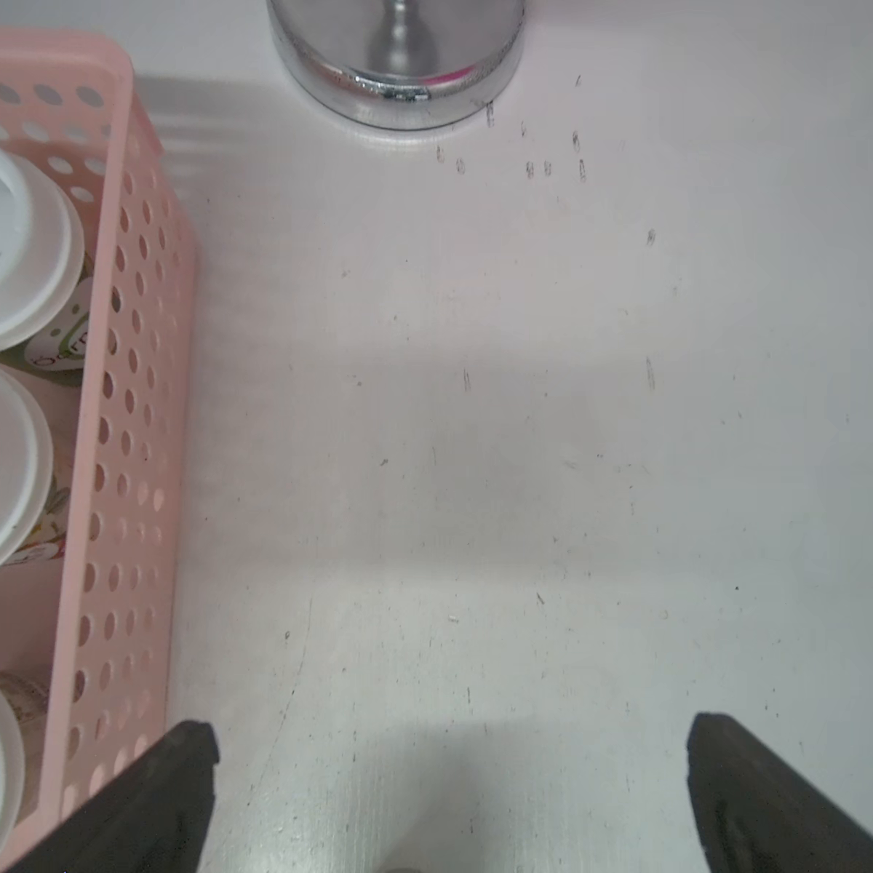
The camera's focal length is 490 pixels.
end effector to the pale-pink basket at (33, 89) axial: 151 millimetres.
claw alignment to the pale-pink basket: Left by 146 millimetres; up by 120 millimetres.
